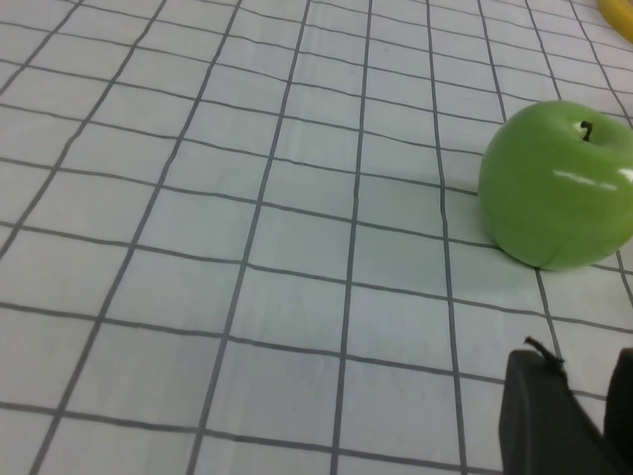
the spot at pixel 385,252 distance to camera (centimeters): 28
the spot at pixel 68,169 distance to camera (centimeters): 29
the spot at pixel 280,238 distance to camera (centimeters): 28
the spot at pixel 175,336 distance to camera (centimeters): 23
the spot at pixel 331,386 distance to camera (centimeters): 23
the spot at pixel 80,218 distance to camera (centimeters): 27
